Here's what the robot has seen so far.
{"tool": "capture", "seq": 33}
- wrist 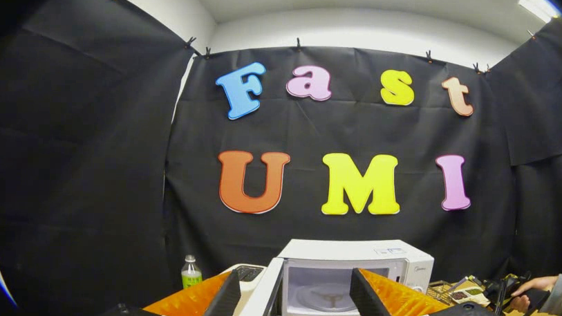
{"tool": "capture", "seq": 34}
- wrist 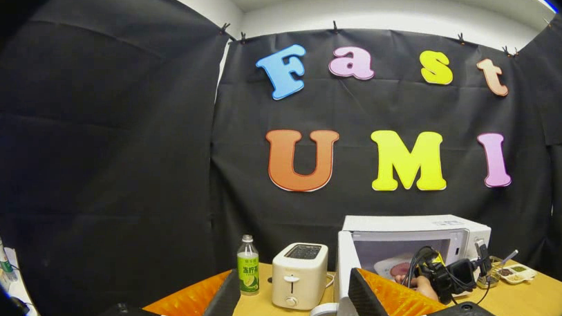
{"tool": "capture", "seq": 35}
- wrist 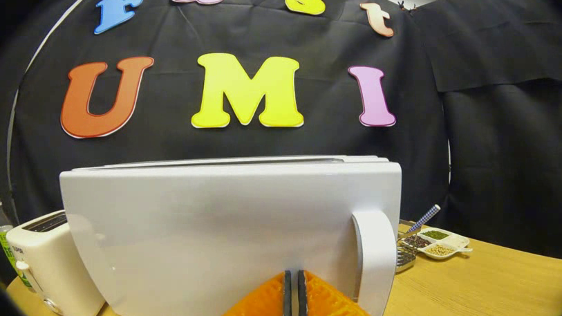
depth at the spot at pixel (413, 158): 74.6 cm
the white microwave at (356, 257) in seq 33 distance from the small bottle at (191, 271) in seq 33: 43.3 cm
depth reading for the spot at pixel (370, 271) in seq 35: 10.9 cm
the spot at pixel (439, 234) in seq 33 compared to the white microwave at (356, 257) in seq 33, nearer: the white microwave at (356, 257) in seq 33
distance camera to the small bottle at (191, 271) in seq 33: 48.6 cm
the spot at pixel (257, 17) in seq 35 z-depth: 66.8 cm
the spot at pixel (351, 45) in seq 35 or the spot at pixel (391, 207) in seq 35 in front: the spot at pixel (391, 207) in seq 35
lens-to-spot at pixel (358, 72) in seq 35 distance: 73.2 cm
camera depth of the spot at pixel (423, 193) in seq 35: 74.2 cm
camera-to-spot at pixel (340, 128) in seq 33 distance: 94.9 cm
